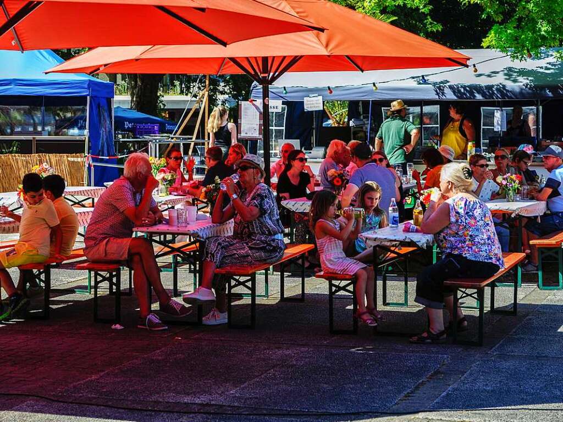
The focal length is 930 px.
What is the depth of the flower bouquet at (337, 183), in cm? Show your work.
Edges: (337, 169), (337, 194)
Physical span ≈ 30.6 cm
Span in the image = 194 - 169 = 25 px
Distance = focal length * physical span / span in the image = 930 * 30.6 / 25 = 1138.3 cm
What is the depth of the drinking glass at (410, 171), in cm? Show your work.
Edges: (410, 163), (410, 183)
Physical span ≈ 30.9 cm
Span in the image = 183 - 163 = 20 px
Distance = focal length * physical span / span in the image = 930 * 30.9 / 20 = 1436.8 cm
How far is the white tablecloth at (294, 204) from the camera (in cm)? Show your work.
Edges: (281, 204), (311, 204)
Physical span ≈ 36.1 cm
Span in the image = 311 - 281 = 30 px
Distance = focal length * physical span / span in the image = 930 * 36.1 / 30 = 1119.1 cm
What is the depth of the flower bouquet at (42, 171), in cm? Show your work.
Edges: (31, 169), (55, 172)
Physical span ≈ 31.2 cm
Span in the image = sqrt((55 - 31)^2 + (172 - 169)^2) = 24 px
Distance = focal length * physical span / span in the image = 930 * 31.2 / 24 = 1209.0 cm
